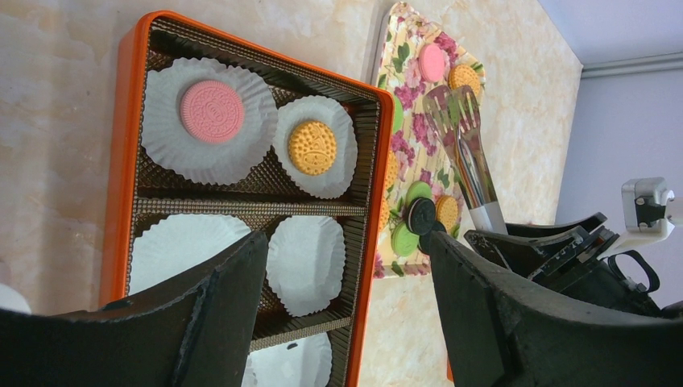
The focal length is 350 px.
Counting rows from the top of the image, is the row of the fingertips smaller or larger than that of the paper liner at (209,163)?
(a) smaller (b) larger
(b) larger
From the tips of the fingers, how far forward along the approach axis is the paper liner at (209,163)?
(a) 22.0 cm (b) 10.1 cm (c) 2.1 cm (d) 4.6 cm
(b) 10.1 cm
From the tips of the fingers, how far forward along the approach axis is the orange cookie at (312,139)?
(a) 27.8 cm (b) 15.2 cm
(b) 15.2 cm
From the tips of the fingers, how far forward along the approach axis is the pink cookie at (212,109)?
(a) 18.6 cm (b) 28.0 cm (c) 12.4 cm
(c) 12.4 cm
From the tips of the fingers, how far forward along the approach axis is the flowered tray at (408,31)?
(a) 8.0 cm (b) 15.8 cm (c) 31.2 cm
(c) 31.2 cm
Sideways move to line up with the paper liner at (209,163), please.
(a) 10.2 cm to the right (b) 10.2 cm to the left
(b) 10.2 cm to the left
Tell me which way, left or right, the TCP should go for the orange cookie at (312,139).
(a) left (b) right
(a) left
